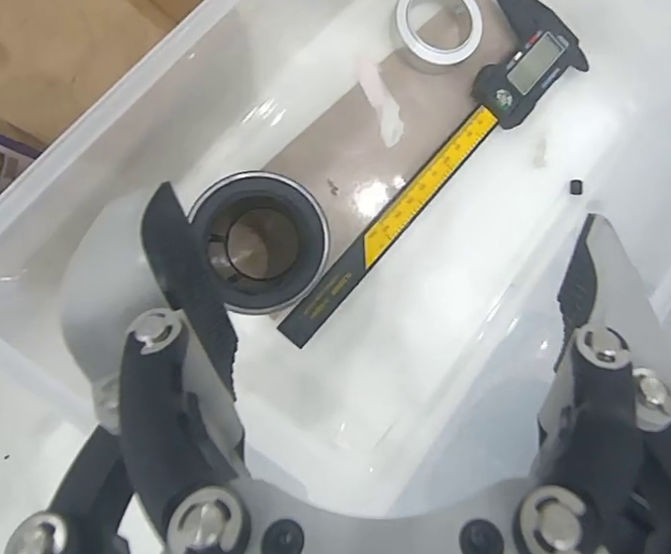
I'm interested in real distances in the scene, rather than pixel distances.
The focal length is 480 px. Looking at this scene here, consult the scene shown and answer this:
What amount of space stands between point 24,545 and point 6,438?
0.186 m

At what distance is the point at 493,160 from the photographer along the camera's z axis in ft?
0.839

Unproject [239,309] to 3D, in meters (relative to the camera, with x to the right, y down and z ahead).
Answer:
(-0.033, 0.011, 0.172)

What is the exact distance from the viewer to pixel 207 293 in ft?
0.387

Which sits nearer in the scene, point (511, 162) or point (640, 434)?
point (640, 434)

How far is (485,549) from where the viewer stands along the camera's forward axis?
0.211 feet

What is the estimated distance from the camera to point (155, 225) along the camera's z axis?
11.4 cm

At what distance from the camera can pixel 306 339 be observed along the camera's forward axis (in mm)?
240

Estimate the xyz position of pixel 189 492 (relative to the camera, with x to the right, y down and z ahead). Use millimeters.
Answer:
(-21, 31, 75)

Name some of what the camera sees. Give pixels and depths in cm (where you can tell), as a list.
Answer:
- digital caliper [440, 179]: 24.4 cm
- pale metal ring [435, 24]
- dark cylindrical bushing [262, 242]

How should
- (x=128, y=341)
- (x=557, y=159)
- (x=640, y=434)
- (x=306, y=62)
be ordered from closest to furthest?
1. (x=640, y=434)
2. (x=128, y=341)
3. (x=306, y=62)
4. (x=557, y=159)

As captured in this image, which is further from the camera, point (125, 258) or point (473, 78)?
point (473, 78)

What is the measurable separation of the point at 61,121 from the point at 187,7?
8.2 cm

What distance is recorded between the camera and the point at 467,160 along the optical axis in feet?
0.832

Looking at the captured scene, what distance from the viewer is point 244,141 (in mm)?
238

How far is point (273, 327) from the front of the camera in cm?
24.6

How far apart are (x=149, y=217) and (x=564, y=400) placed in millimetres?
96

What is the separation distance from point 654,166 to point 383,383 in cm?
18.3
